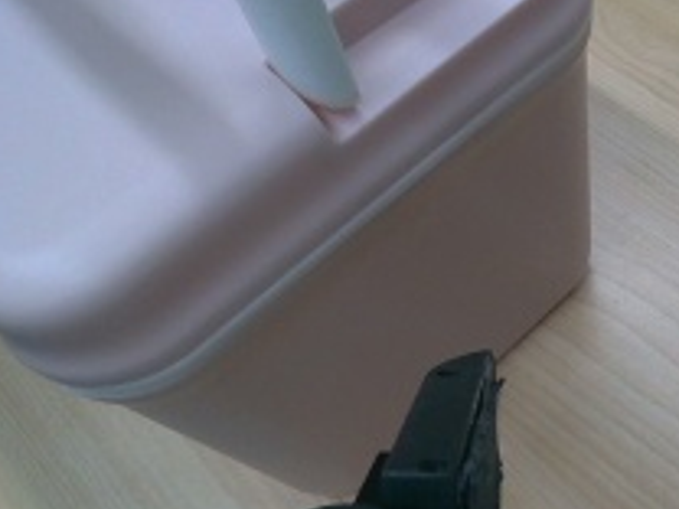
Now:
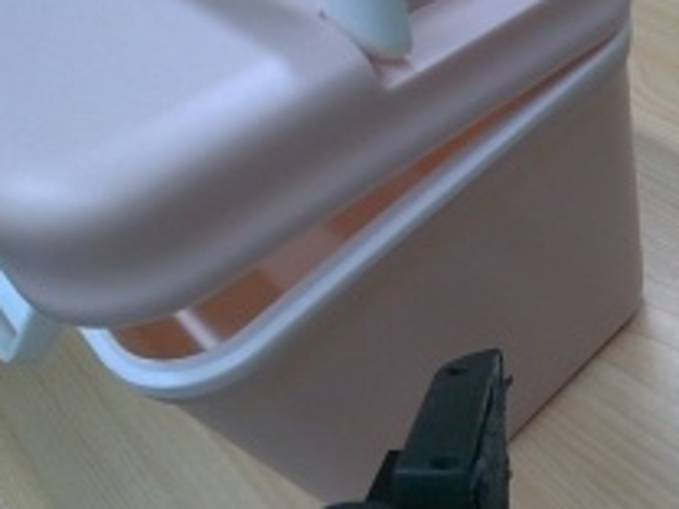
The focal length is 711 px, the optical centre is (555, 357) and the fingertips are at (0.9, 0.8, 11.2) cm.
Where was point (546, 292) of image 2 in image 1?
[493, 271]
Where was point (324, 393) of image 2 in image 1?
[273, 384]
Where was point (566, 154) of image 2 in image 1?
[518, 144]
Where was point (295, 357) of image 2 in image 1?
[241, 356]
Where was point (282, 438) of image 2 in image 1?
[232, 426]
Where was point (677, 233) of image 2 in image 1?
[627, 197]
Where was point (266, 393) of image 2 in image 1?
[210, 388]
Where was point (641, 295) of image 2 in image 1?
[588, 262]
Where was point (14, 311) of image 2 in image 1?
out of view
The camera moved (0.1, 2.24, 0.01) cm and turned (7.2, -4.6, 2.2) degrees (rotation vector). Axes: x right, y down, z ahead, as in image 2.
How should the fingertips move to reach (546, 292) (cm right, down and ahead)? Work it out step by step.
In image 1: (493, 271)
Lens distortion: small
Without the rotation = (493, 271) rotated by (-7.2, 4.6, -2.2) degrees = (549, 362)
Parallax in y = 362 - 292 = 70 px
Pixels from centre = 362 - 357 = 5 px
Depth = (focal length * move down - pixels from centre * move ahead) / parallax = (711 * 2.24 - 5 * 0.01) / 70 = (1592.64 - 0.05) / 70 = 1592.59 / 70 = 22.8 cm
Right of the camera = (x - centre x) * depth / focal length = (546 - 555) * 22.8 / 711 = -0.3 cm
Down from the camera = (y - centre y) * depth / focal length = (292 - 357) * 22.8 / 711 = -2.1 cm
From the fingertips = (right, down, depth) - fingertips = (-0.3, -2.1, 22.8) - (0.9, 0.8, 11.2) = (-1.2, -2.9, 11.6) cm
If I closed now, would that point be between the fingertips? no
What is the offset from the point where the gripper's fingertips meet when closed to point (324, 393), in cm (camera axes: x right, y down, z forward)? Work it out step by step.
In image 1: (273, 384)
Lens distortion: small
Without the rotation = (273, 384) rotated by (-7.2, 4.6, -2.2) degrees = (337, 482)
Parallax in y = 482 - 393 = 89 px
Pixels from centre = 482 - 357 = 125 px
Depth = (focal length * move down - pixels from centre * move ahead) / parallax = (711 * 2.24 - 125 * 0.01) / 89 = (1592.64 - 1.25) / 89 = 1591.39 / 89 = 17.9 cm
Right of the camera = (x - centre x) * depth / focal length = (324 - 555) * 17.9 / 711 = -5.8 cm
Down from the camera = (y - centre y) * depth / focal length = (393 - 357) * 17.9 / 711 = 0.9 cm
From the fingertips = (right, down, depth) - fingertips = (-5.8, 0.9, 17.9) - (0.9, 0.8, 11.2) = (-6.7, 0.1, 6.7) cm
If I closed now, would that point be between the fingertips? no
